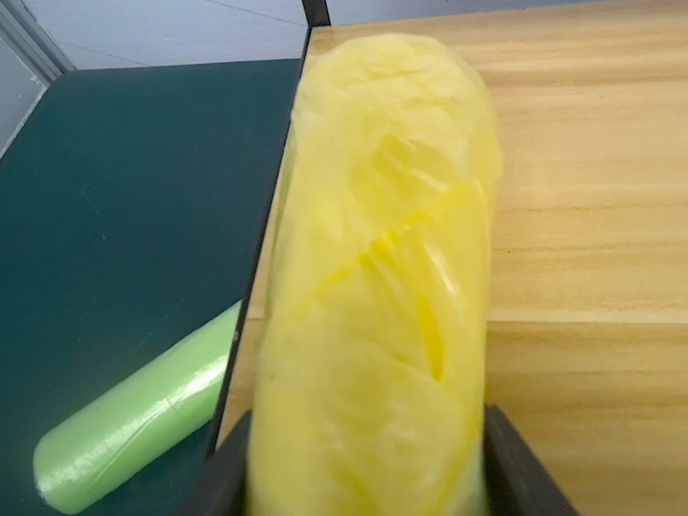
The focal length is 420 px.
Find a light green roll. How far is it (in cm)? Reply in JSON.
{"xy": [124, 429], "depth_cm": 26.2}
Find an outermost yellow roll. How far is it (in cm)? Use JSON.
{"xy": [368, 497], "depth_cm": 6.4}
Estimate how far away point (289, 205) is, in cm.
9.6
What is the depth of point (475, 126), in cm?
10.6
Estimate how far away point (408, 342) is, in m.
0.07
